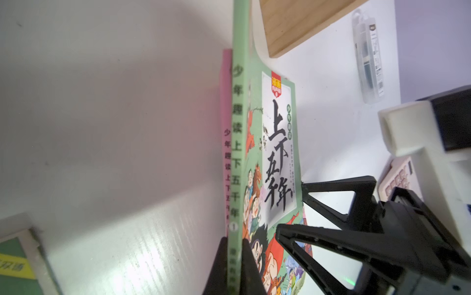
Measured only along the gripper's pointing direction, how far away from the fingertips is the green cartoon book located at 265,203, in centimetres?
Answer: 5 cm
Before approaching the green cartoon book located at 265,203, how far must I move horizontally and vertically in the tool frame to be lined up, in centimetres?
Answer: 3 cm right, 2 cm down
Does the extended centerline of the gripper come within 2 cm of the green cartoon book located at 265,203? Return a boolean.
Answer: false
